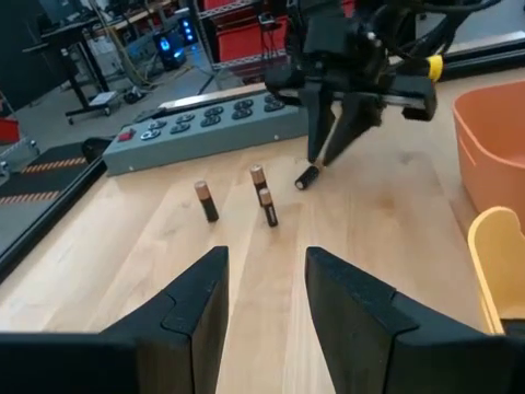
Prompt: If the robot collected items in top-down order as shown in the photo, which of the grey power strip or the battery seen at 200,186 would be collected later?
Options: the grey power strip | the battery
Response: the battery

Prompt: Which vertical edge of the frame is the closest one to the orange bin seen at 518,119, right or left?
Options: right | left
Response: right

